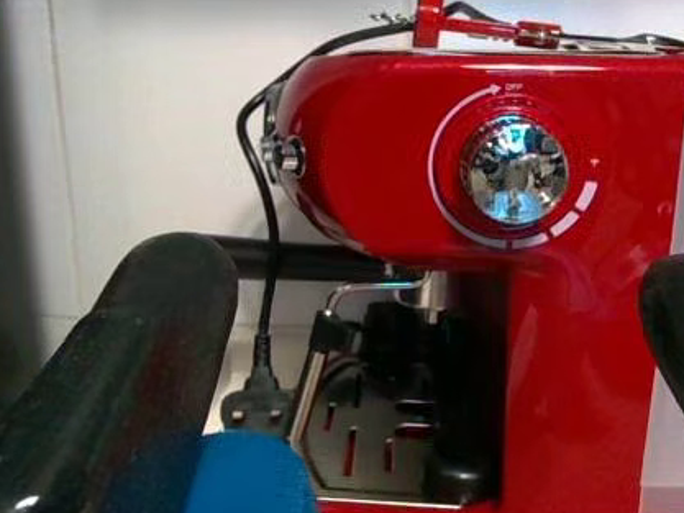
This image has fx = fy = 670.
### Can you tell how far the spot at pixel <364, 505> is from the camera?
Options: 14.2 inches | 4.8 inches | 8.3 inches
14.2 inches

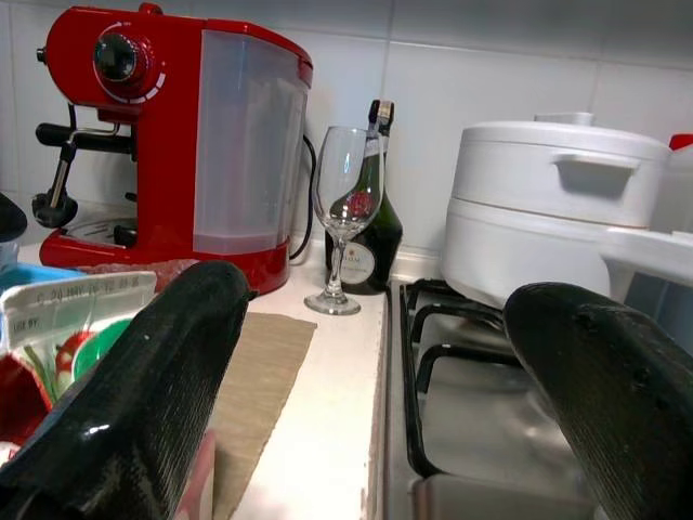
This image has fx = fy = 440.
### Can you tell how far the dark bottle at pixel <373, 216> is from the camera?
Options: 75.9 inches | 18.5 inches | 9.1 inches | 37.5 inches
18.5 inches

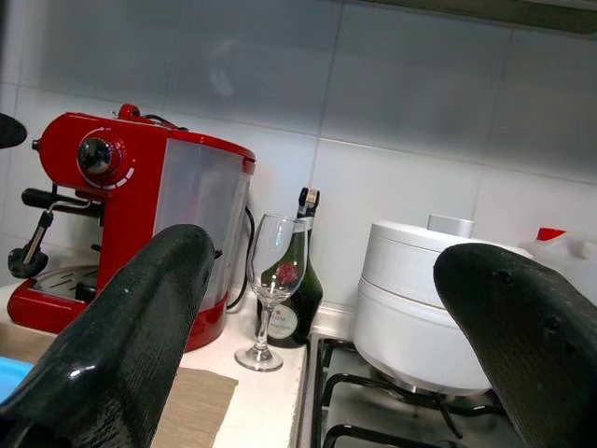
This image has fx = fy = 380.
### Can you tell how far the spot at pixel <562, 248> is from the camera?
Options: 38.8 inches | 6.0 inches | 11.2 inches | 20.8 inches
20.8 inches

